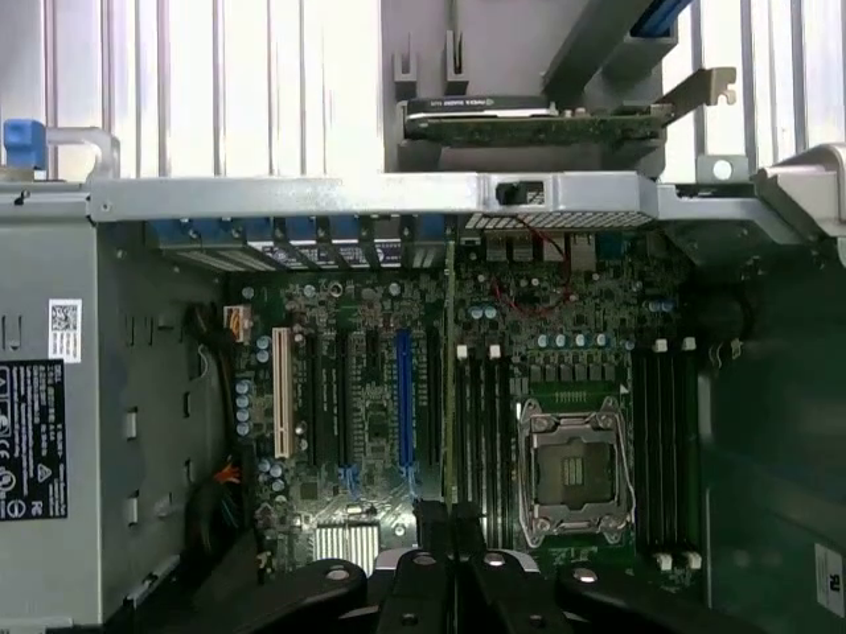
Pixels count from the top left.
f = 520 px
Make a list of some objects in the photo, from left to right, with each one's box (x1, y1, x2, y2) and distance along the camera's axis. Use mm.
- green motherboard: [226, 231, 702, 593]; 362 mm
- silver heat sink: [313, 524, 379, 575]; 350 mm
- silver CPU socket: [518, 398, 634, 548]; 360 mm

